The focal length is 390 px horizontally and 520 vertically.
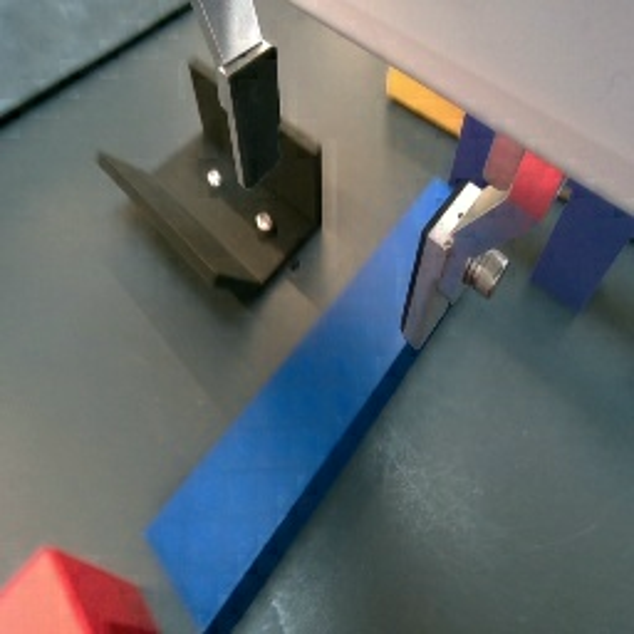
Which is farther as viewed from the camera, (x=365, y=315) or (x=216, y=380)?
(x=216, y=380)

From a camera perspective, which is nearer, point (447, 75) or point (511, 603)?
point (447, 75)

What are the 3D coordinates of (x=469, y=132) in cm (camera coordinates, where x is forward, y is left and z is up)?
(22.0, -9.1, 7.9)

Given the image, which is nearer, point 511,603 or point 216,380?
point 511,603

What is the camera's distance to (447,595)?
6.48 inches

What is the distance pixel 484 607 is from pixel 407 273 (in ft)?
0.383

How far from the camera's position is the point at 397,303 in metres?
0.188

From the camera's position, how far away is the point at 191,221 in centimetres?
25.0

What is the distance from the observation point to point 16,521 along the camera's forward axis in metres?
0.186

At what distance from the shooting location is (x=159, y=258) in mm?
256

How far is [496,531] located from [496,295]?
0.340 ft

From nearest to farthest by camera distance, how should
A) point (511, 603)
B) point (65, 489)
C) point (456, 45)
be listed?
point (456, 45) → point (511, 603) → point (65, 489)

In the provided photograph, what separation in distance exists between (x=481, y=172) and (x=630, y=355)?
4.35 inches

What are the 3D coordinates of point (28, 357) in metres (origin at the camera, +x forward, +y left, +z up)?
(0.226, 0.167, -0.018)

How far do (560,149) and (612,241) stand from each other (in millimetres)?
170

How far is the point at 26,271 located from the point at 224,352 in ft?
0.492

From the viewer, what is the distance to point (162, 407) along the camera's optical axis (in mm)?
209

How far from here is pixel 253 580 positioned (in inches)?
6.04

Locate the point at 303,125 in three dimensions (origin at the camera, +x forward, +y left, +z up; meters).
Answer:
(0.310, 0.005, 0.116)

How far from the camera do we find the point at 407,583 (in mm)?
167

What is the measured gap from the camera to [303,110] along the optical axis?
1.048 ft

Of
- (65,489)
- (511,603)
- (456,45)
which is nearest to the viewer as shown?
(456,45)
